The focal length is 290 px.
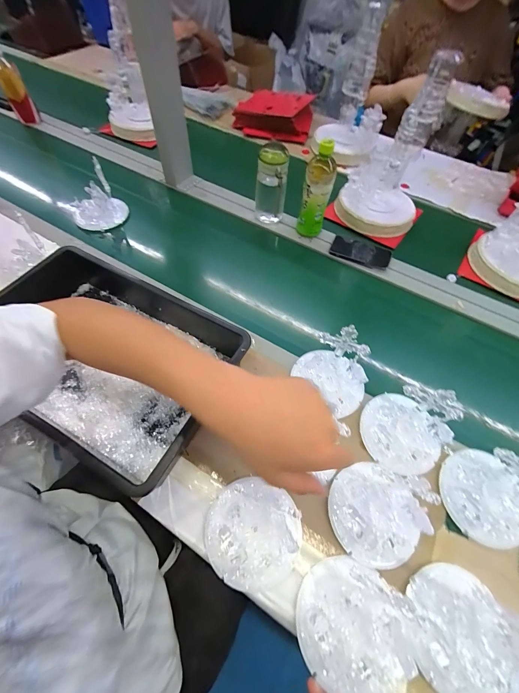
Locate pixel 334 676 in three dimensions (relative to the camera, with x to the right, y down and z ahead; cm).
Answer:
(8.4, 36.8, 32.4)

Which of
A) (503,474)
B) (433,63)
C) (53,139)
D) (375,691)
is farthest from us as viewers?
(53,139)

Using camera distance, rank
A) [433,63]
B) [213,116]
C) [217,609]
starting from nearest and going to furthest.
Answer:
1. [217,609]
2. [433,63]
3. [213,116]

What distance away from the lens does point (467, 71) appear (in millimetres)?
1085

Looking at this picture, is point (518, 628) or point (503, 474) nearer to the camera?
point (518, 628)

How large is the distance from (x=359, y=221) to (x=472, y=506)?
2.100 feet

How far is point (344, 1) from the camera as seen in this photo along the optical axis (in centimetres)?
189.3

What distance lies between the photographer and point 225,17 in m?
1.283

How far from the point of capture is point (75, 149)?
3.106 feet

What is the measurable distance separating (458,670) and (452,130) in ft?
4.708

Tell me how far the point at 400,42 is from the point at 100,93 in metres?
1.145

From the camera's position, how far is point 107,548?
429mm

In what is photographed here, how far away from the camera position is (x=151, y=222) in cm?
77.7

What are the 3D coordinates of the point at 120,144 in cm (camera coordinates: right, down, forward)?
(-46.6, -67.8, 97.6)

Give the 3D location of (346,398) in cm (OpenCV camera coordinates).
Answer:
(15.2, 9.0, 50.4)

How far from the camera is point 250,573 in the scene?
37.4cm

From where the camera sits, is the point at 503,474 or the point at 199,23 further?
the point at 199,23

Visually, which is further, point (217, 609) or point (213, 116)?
point (213, 116)

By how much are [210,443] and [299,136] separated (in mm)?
1057

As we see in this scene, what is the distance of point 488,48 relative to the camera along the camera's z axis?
103.0cm

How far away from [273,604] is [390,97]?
161.3 cm

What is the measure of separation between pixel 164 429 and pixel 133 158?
35.27 inches

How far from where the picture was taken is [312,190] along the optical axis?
639 mm
